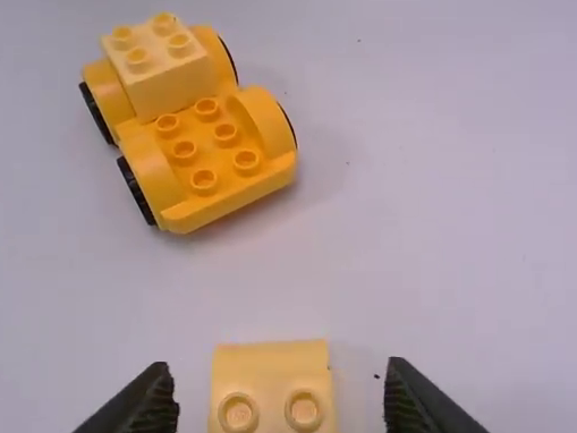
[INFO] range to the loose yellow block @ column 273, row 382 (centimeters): 11
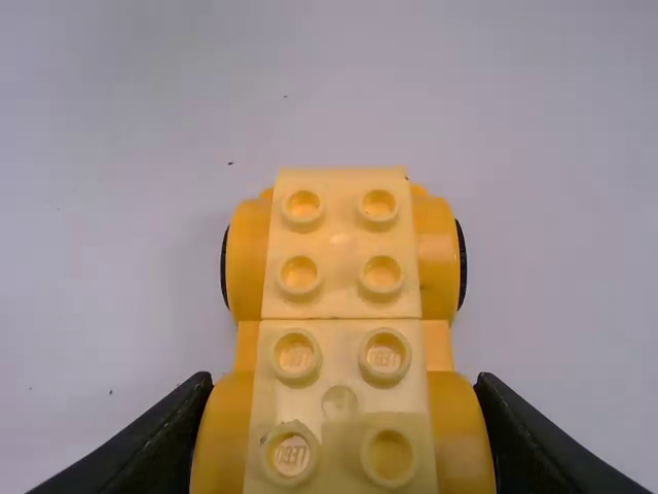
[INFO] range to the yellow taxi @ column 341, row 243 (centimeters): 8
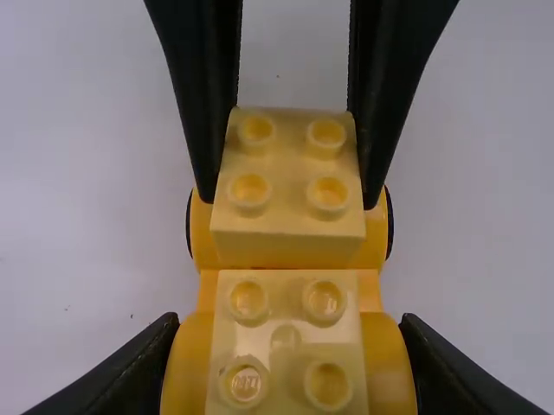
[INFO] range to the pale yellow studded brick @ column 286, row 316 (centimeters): 7
